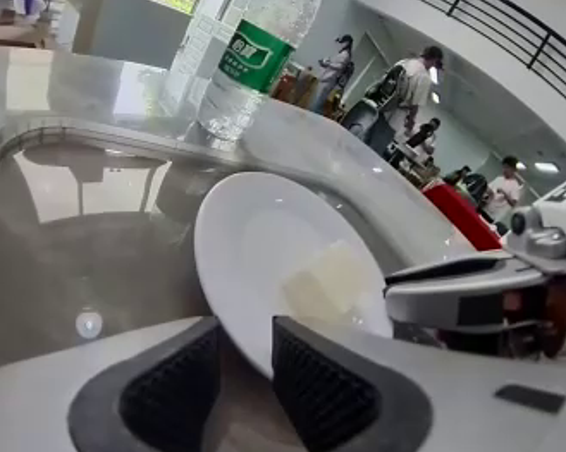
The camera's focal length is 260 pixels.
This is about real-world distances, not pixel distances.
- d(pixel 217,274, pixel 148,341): 4.2 cm
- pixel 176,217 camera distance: 15.5 cm
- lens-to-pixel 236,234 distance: 13.6 cm
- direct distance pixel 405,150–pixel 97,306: 342.1 cm
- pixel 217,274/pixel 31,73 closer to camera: pixel 217,274
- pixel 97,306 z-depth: 9.3 cm
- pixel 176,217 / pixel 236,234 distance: 4.8 cm
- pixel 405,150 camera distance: 297.9 cm
